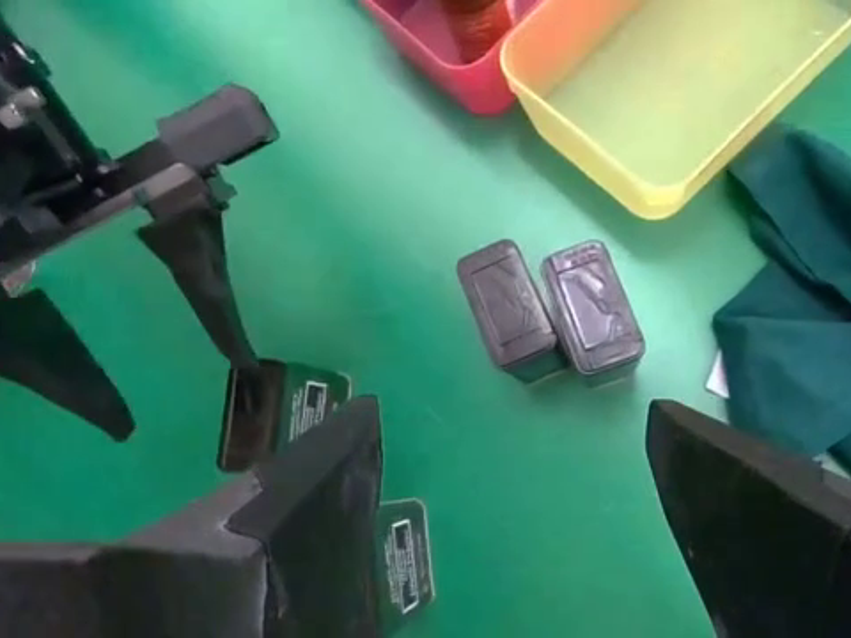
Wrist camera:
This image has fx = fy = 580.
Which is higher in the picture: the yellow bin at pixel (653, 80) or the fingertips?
The yellow bin at pixel (653, 80)
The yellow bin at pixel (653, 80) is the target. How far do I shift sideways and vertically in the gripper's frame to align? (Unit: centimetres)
10.4 centimetres right, then 7.2 centimetres up
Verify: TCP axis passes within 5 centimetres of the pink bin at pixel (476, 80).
No
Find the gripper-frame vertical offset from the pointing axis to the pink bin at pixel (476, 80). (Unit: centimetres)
7.0 centimetres up
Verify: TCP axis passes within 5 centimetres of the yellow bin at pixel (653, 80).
No
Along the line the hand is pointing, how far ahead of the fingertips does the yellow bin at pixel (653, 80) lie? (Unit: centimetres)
About 28.8 centimetres
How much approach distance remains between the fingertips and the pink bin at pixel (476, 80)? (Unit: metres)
About 0.259 metres
